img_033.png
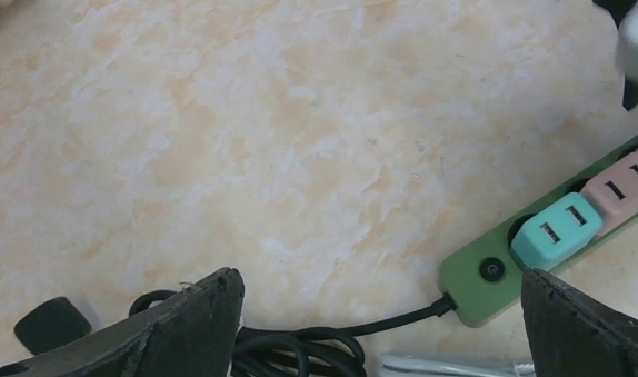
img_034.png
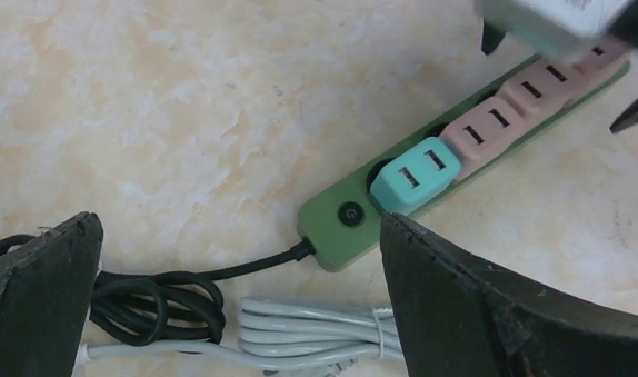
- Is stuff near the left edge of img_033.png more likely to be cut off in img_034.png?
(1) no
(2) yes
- (2) yes
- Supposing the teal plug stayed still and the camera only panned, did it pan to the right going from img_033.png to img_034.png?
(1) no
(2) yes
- (2) yes
